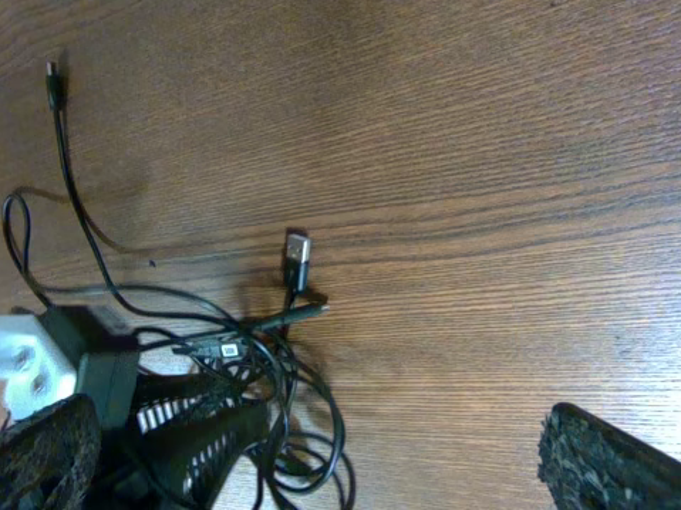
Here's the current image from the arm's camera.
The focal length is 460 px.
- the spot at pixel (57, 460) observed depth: 0.079 metres
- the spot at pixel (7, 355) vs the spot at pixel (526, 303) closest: the spot at pixel (7, 355)
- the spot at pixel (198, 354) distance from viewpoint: 0.289 metres
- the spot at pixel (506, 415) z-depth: 0.238 metres
